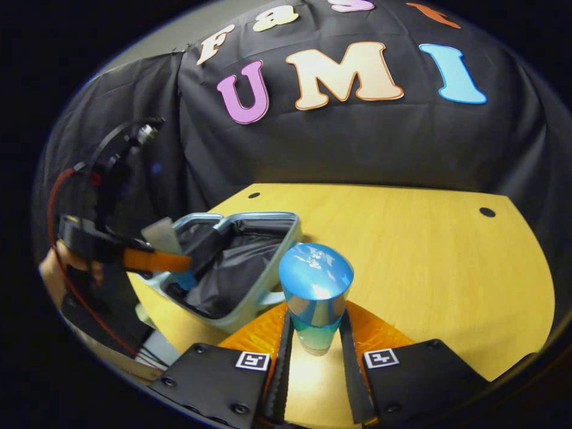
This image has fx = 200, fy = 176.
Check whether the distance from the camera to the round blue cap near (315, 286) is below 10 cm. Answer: Yes
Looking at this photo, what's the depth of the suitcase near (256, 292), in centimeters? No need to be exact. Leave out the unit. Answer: 29
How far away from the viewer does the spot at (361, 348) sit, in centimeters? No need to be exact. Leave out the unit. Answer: 7
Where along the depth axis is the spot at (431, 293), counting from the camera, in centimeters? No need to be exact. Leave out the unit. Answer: 24
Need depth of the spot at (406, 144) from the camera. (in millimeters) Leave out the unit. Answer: 511
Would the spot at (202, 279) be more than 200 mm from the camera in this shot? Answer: Yes
